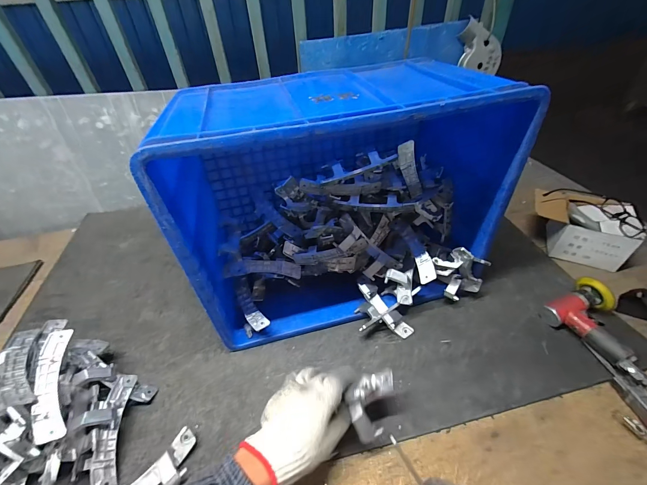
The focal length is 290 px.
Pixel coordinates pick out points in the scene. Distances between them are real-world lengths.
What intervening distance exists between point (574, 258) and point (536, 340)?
10.57 inches

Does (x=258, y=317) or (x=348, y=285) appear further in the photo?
(x=348, y=285)

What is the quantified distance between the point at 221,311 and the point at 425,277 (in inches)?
14.75

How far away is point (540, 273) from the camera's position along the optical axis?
0.67 meters

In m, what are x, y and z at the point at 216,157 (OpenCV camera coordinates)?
(-0.221, -0.176, 0.608)

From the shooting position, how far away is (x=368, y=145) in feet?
2.25

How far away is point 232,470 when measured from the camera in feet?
1.04

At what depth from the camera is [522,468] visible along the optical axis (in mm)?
410

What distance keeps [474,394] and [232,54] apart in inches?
42.51

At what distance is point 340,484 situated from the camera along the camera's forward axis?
410mm

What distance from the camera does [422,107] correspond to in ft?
1.16

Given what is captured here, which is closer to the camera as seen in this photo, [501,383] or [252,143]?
[252,143]

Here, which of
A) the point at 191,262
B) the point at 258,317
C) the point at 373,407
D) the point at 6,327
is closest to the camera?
the point at 191,262

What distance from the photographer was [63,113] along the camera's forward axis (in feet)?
2.50

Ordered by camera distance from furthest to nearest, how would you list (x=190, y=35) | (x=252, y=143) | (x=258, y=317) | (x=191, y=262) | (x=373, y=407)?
(x=190, y=35)
(x=258, y=317)
(x=373, y=407)
(x=191, y=262)
(x=252, y=143)

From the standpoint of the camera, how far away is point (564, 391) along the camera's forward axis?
475 mm

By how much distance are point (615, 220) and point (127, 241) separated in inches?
49.02

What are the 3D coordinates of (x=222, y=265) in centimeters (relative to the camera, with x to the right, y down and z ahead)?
(-19.3, 4.4, 56.3)

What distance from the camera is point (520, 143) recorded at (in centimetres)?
43.8

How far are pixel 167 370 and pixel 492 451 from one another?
21.92 inches

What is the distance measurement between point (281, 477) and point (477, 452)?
296mm

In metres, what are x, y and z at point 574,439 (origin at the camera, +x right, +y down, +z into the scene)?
(0.370, 0.291, 0.432)

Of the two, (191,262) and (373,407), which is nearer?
(191,262)
